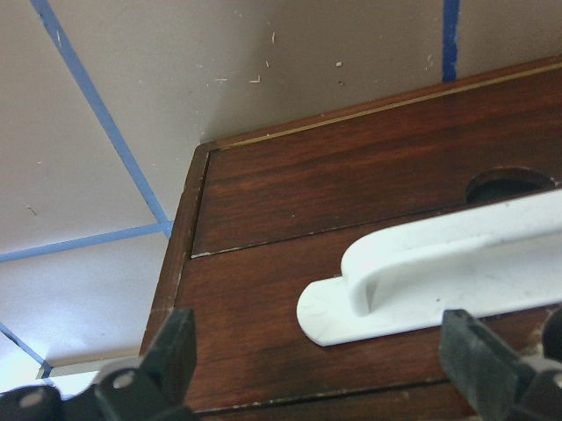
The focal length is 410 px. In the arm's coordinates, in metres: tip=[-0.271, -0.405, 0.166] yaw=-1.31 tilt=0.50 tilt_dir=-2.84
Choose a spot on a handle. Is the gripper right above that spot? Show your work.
Handle: pixel (421, 271)
Spot straight below the gripper: (301, 108)
Error right in the picture ≈ 0.041 m
Error up in the picture ≈ 0.011 m (measured in the arm's xy plane; from this camera angle, the point appears below the landing spot)
Picture right, in the arm's axes = (cos(yaw), sin(yaw)) = (cos(-1.31), sin(-1.31)) = (0.258, -0.966)
Picture up, in the arm's axes = (-sin(yaw), cos(yaw)) = (0.966, 0.258)
Move = error right × picture right + error up × picture up = 0.041 × (0.258, -0.966) + 0.011 × (0.966, 0.258) = (0.021, -0.037) m
Goal = tip + move = (-0.271, -0.405) + (0.021, -0.037) = (-0.250, -0.442) m
Length of the move = √(0.021² + (-0.037)²) = 0.043 m
Lined up (within 0.02 m)? 0.043 ≥ 0.02, so no
